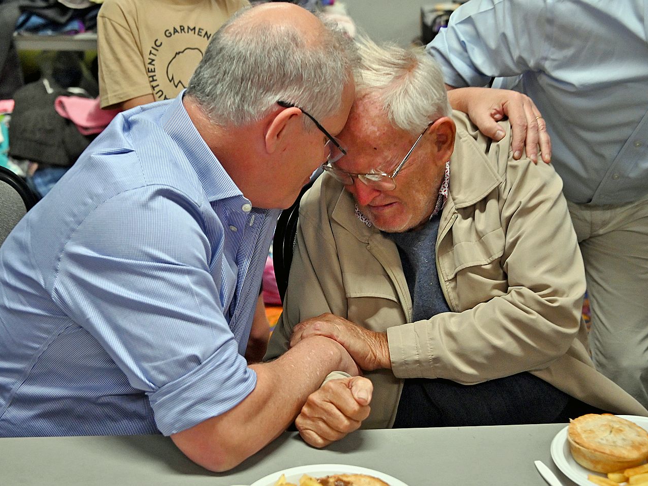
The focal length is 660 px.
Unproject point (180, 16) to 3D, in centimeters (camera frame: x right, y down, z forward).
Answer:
(-66, -104, 302)

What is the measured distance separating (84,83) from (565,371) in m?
3.08

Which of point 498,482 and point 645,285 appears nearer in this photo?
point 498,482

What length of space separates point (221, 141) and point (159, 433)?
59cm

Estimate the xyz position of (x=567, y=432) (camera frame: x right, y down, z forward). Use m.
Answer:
(0.43, 0.34, 1.18)

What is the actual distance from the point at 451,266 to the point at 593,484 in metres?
0.67

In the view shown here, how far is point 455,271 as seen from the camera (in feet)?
5.30

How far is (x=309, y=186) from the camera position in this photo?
1878 millimetres

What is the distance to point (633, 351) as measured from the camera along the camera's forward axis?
2105 millimetres

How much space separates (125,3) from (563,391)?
249 centimetres

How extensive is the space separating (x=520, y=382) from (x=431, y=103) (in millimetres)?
709

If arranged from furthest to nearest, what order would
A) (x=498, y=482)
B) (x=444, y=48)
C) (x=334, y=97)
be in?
(x=444, y=48) > (x=334, y=97) > (x=498, y=482)

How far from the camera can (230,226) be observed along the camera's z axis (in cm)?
138

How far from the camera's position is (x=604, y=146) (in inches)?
75.6

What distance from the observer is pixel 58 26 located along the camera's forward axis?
336cm

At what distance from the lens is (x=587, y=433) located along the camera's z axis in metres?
1.14

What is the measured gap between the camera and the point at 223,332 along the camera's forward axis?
1136 millimetres

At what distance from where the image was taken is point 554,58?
185 cm

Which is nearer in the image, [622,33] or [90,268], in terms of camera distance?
[90,268]

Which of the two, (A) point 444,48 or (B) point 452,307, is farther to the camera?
(A) point 444,48

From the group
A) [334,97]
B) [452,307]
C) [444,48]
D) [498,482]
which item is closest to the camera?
[498,482]

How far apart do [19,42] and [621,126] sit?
2.91 metres

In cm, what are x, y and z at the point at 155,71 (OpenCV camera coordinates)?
(-77, -79, 303)
